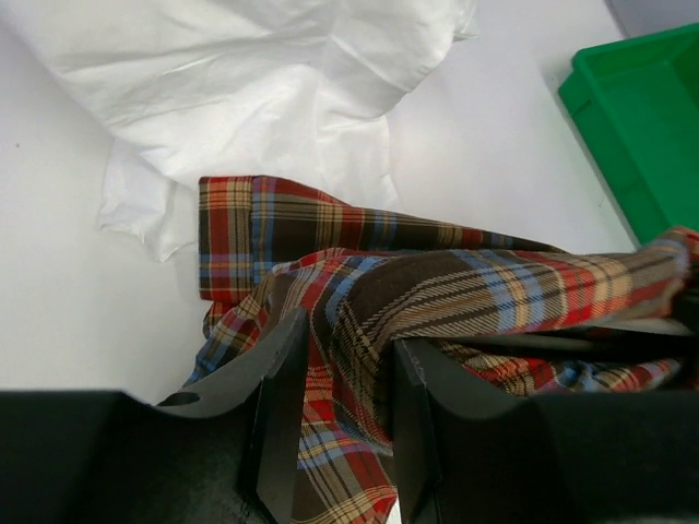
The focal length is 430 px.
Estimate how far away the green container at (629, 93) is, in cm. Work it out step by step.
Physical span ≈ 24.9 cm
Edge pixels: (629, 39), (629, 221)
Apparent span = 221 - 39 = 182 px
Distance from the camera = focal length × physical span / apparent span = 430 × 24.9 / 182 = 58.8 cm
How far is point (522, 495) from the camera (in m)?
0.045
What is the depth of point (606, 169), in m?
0.567
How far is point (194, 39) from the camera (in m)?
0.325
